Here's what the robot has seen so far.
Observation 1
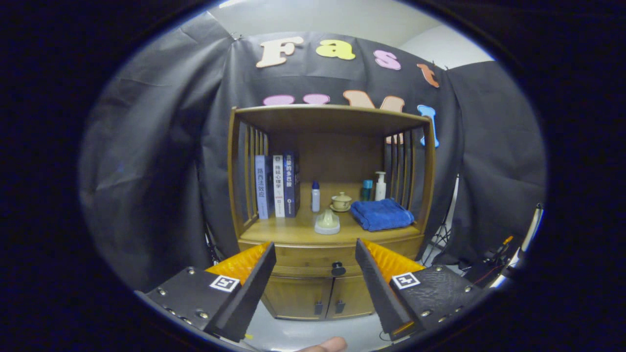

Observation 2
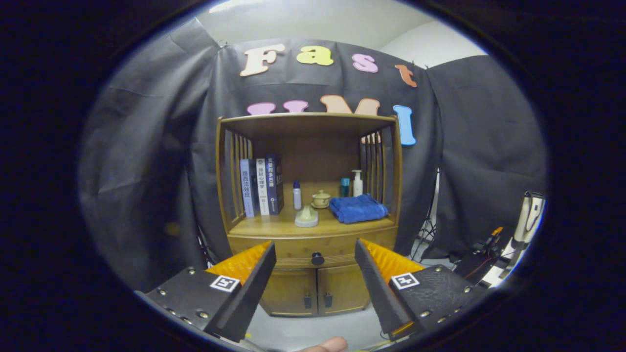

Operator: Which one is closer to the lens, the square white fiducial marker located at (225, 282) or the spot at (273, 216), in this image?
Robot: square white fiducial marker located at (225, 282)
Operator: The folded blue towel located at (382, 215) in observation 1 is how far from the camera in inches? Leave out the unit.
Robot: 17.3
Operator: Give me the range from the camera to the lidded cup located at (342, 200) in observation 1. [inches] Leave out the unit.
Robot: 24.1
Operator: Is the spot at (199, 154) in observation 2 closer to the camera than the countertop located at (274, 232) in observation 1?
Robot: No
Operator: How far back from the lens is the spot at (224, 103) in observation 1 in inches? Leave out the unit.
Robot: 23.3
